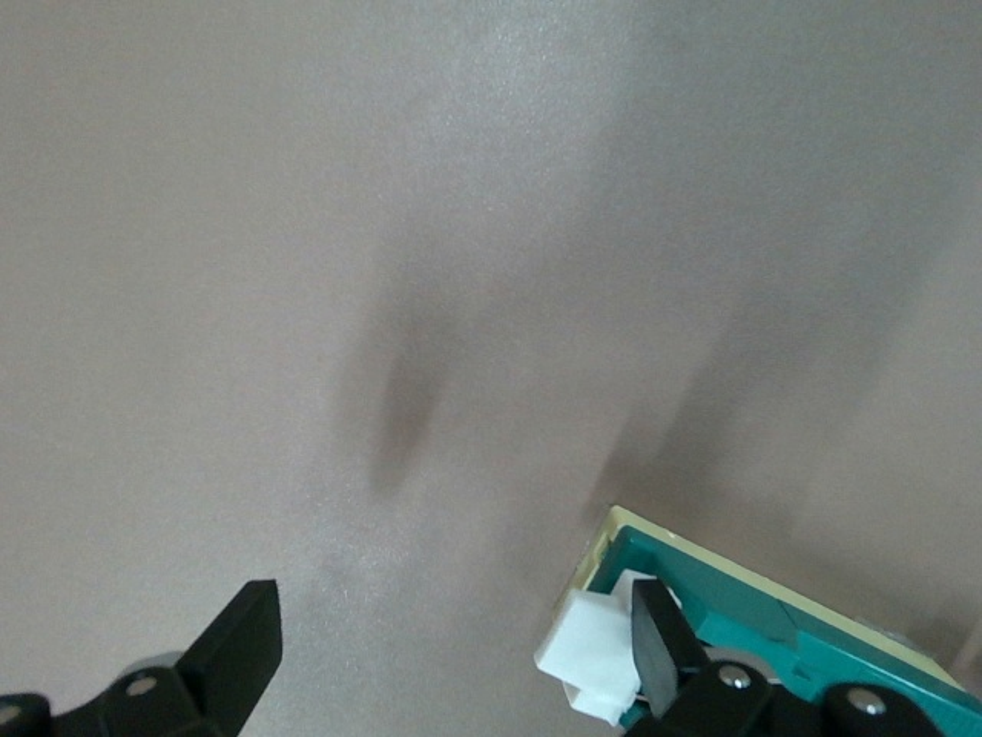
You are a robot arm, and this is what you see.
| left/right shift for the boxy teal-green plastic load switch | 0.099 meters to the right. |
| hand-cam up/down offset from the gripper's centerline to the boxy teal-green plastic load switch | 0.016 meters down. |
